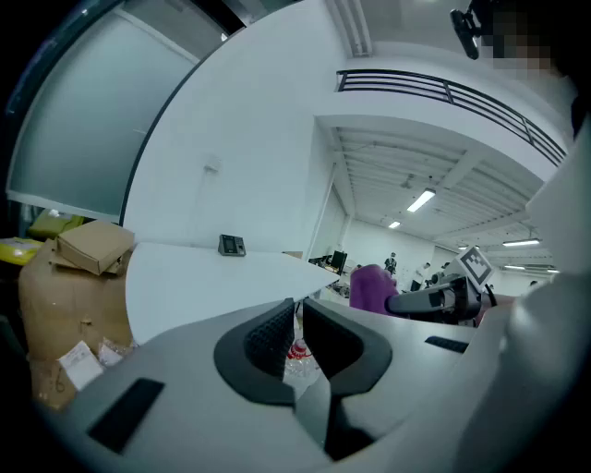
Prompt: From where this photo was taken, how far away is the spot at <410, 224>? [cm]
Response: About 453.4 centimeters from the camera.

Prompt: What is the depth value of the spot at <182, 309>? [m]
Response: The camera is 0.281 meters from the spot at <182, 309>.

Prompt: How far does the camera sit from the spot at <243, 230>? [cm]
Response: Around 107.0 centimeters.

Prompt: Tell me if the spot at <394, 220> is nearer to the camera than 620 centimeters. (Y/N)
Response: Y.

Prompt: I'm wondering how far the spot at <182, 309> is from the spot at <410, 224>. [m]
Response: The distance is about 6.414 meters.

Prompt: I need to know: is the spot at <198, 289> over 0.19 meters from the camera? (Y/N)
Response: Y.

